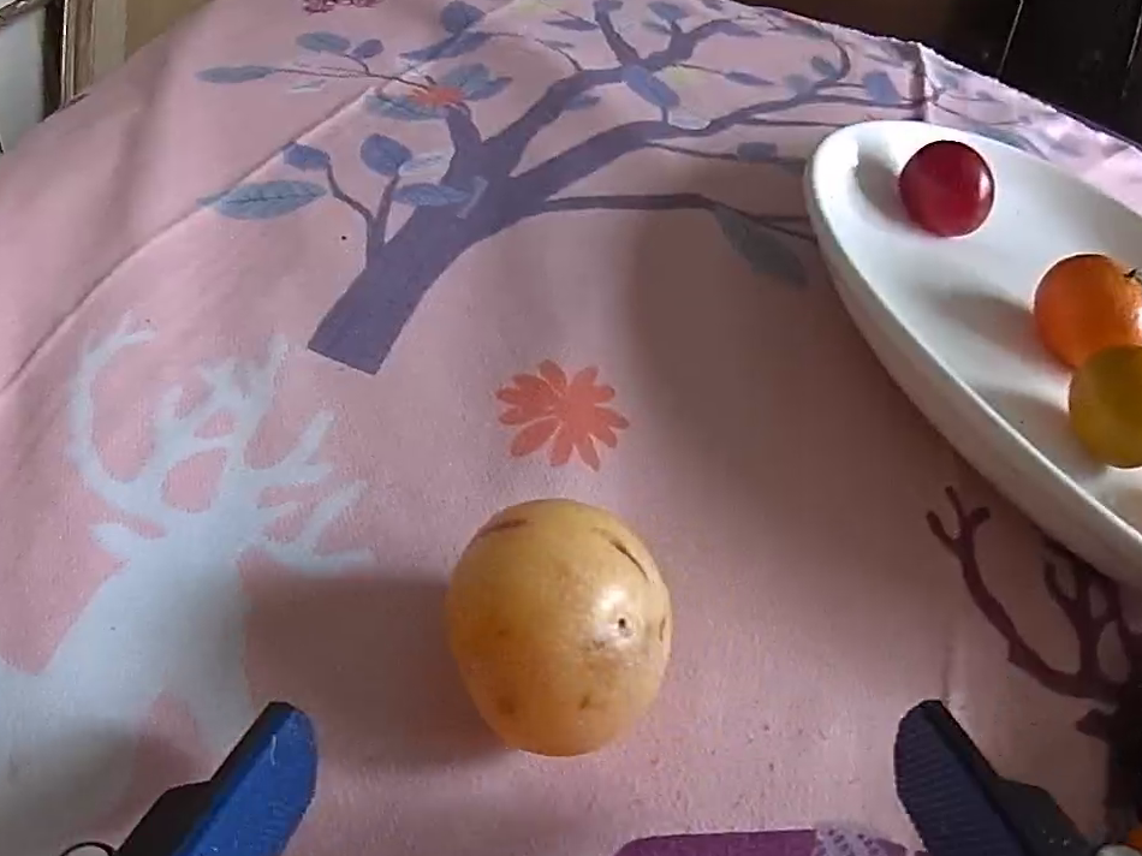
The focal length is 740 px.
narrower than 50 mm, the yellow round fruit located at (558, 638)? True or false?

True

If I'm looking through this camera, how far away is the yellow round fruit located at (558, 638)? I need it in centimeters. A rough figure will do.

11 cm

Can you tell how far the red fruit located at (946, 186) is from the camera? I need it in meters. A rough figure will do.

0.24 m

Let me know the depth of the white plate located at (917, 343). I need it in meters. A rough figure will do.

0.16 m

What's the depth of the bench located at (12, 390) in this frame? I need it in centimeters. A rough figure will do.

15 cm

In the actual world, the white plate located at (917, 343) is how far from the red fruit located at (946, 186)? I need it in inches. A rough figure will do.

5 in

